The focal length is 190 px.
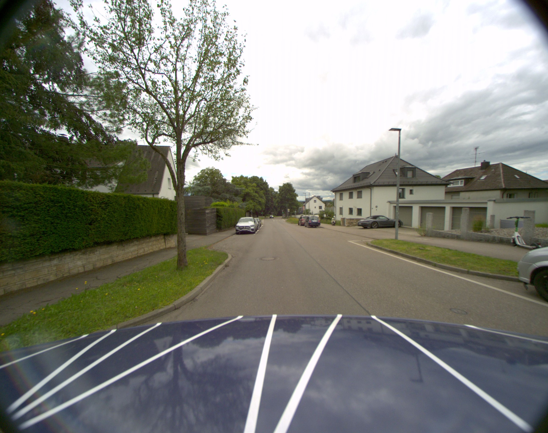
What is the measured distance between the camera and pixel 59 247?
15.5 ft

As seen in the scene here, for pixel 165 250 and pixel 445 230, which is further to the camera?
pixel 445 230

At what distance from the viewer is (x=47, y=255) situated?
4515mm

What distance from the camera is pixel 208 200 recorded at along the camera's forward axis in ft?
98.9

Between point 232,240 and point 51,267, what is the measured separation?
1002cm

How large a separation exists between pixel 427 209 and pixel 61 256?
2376cm

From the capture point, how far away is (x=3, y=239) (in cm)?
379

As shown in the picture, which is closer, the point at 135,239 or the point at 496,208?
the point at 135,239

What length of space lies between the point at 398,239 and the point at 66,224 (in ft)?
51.6

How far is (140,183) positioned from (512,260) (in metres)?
16.4

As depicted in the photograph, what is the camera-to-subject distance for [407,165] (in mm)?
28956

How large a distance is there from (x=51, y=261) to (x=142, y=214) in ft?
10.1

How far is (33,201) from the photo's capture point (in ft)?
13.6

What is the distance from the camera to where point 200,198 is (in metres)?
27.2

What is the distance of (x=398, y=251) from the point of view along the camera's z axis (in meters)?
8.32

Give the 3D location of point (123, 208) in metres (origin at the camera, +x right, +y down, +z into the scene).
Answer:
(-5.22, -0.34, 6.62)

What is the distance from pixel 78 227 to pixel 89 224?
306 mm

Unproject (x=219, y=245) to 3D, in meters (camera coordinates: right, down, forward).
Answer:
(-3.37, 1.65, 11.62)

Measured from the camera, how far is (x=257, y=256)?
27.1 feet

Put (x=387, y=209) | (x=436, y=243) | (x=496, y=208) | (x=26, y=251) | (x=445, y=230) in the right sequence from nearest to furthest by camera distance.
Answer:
(x=26, y=251), (x=436, y=243), (x=496, y=208), (x=445, y=230), (x=387, y=209)

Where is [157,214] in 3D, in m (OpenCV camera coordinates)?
(-5.30, -0.18, 8.67)

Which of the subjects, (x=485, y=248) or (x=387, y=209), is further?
(x=387, y=209)

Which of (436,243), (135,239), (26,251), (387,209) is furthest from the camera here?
(387,209)
